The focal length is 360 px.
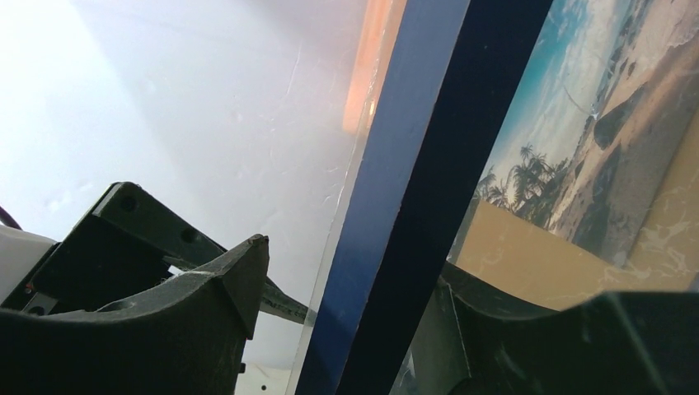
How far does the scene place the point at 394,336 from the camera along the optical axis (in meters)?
0.098

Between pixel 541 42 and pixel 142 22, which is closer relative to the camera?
pixel 541 42

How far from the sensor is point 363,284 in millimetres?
97

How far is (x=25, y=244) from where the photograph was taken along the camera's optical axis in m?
0.166

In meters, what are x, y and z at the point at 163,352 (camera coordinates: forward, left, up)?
(0.065, 0.034, -0.028)

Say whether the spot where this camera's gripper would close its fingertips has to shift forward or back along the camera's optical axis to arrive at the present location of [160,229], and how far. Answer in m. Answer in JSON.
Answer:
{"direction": "forward", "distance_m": 0.032}

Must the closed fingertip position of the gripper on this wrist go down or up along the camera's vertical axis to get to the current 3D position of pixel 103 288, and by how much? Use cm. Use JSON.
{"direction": "down", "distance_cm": 2.5}

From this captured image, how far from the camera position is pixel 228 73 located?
66.8 centimetres

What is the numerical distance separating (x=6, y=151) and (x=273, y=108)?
0.476 metres

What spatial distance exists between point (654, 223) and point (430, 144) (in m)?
0.349

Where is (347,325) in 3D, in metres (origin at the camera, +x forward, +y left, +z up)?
(0.102, 0.001, -0.036)

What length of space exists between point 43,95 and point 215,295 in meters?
0.760

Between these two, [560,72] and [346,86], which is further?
[346,86]

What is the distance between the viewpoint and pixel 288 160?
72.9 cm

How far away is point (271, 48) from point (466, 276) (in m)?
0.678

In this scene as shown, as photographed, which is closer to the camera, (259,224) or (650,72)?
(650,72)

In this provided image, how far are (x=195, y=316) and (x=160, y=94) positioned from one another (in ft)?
2.274

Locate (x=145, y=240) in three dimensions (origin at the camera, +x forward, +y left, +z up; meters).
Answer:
(0.177, 0.102, -0.020)

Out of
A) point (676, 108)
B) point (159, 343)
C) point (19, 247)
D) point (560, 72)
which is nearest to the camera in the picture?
point (159, 343)

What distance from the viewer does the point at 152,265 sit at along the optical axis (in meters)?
0.189

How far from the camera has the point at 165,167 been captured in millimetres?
686

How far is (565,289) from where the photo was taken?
396 millimetres

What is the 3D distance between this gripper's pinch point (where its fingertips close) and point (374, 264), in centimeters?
5.8

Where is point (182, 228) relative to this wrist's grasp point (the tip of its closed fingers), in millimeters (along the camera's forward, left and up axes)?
(37, 80, 3)

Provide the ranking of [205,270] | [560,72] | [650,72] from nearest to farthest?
[205,270], [650,72], [560,72]

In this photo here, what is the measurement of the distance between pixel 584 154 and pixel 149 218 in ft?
1.431

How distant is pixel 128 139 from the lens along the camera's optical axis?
2.171 feet
